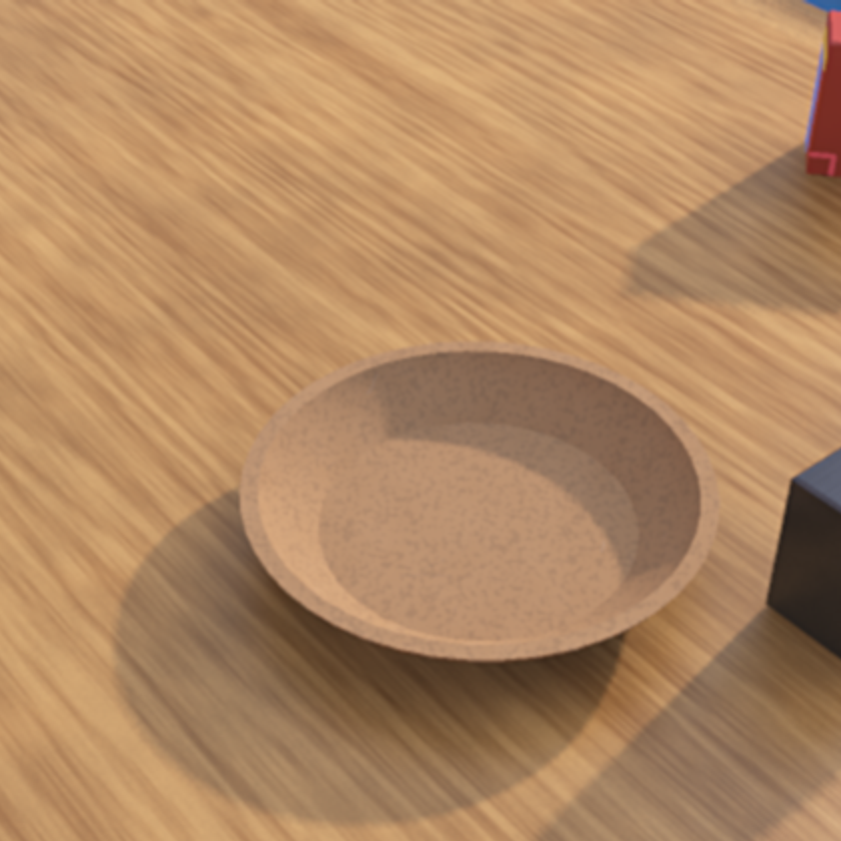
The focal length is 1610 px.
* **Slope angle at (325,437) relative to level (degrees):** 42
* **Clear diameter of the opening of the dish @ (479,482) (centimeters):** 10.2
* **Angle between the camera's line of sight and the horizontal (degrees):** 39
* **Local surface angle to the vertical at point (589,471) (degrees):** 89
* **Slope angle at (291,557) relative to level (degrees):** 46
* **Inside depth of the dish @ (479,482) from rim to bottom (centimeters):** 1.3
